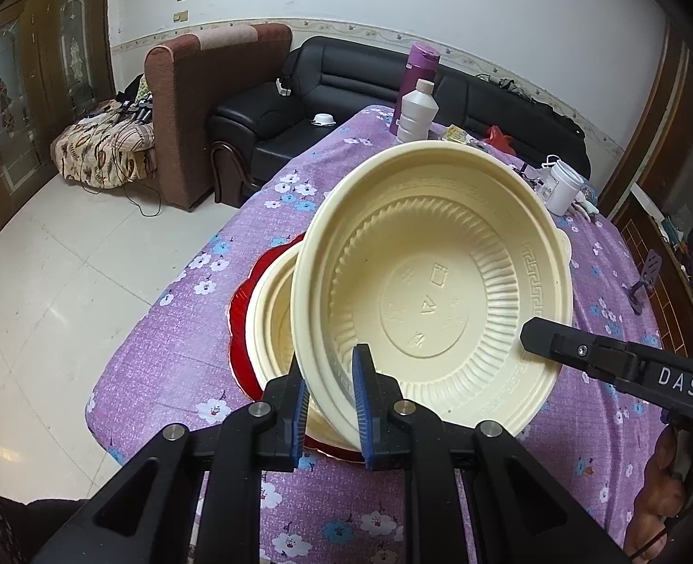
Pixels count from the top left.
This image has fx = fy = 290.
camera to the spot at pixel (132, 407) distance pls 16.6 centimetres
How far does the spot at pixel (165, 435) lie from the point of view of this shot? 6.0 centimetres
Could you tell me how far apart the spot at pixel (132, 407) and the spot at pixel (165, 435) really are? 17.1 centimetres
200 centimetres: is the spot at pixel (239, 66) farther than that from the camera? (Y/N) N
